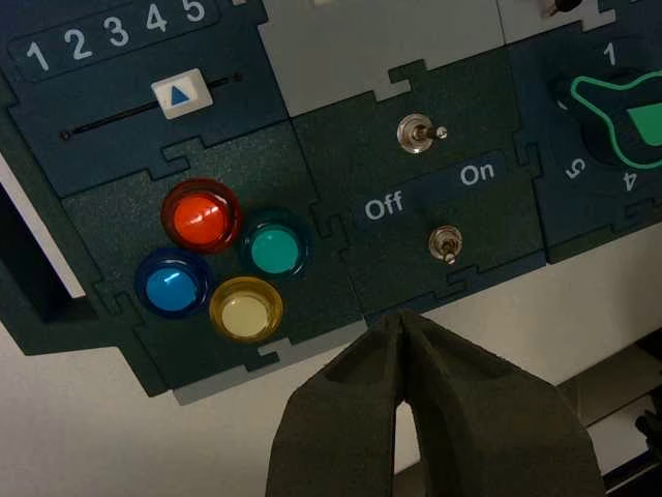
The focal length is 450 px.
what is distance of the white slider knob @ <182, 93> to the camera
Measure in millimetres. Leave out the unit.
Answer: 170
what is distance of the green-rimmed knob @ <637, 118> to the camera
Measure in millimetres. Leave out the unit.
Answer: 183
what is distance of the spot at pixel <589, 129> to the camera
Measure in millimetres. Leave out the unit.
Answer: 196
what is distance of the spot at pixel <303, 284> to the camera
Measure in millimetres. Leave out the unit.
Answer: 213
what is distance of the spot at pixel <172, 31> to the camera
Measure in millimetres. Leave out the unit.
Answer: 178
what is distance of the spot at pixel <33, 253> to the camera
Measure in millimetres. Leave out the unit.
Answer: 218
